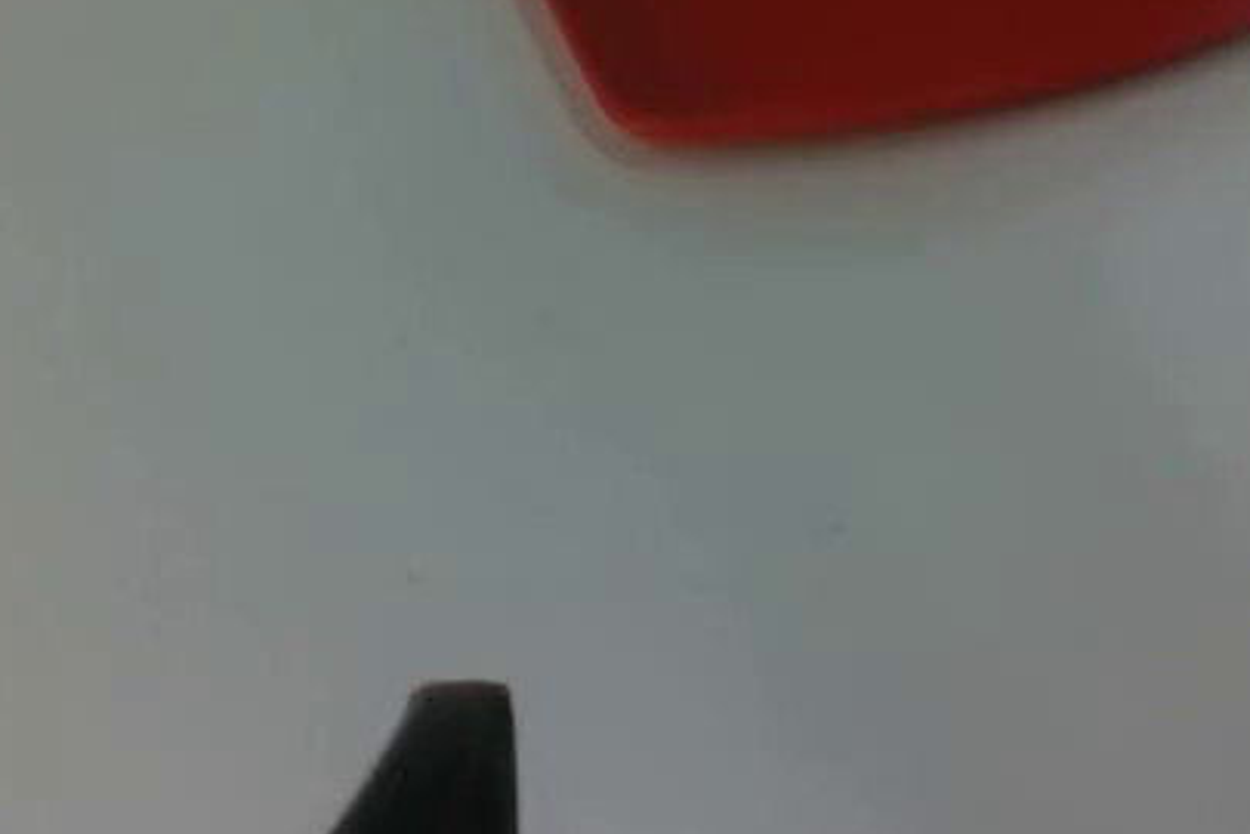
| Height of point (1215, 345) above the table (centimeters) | 0.0 |
